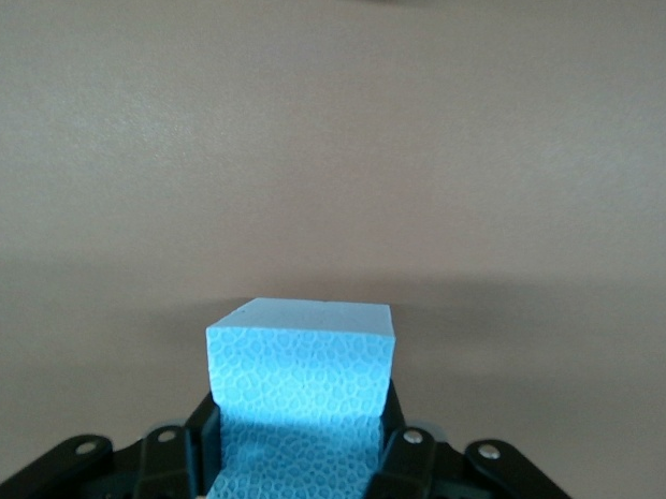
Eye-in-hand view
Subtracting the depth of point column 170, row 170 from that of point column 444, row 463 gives -83mm.
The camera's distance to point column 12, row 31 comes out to 185mm.
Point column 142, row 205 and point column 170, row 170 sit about 21mm from each other.
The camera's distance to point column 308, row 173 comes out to 196mm.
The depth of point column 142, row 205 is 194mm.
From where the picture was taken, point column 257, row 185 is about 195mm away.
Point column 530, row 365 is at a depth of 209mm.
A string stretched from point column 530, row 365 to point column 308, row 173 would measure 146mm.
